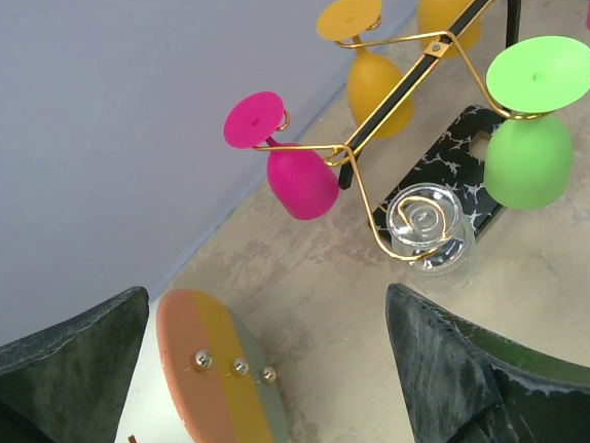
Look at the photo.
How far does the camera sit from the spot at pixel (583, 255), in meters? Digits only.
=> 0.509
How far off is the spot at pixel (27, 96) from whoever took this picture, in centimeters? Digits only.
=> 47.3
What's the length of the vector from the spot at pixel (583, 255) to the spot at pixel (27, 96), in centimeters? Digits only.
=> 71.8
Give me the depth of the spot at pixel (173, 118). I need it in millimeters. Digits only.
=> 613
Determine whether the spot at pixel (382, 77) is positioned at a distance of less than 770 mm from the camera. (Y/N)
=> Y
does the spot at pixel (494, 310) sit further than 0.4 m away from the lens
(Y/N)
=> Y
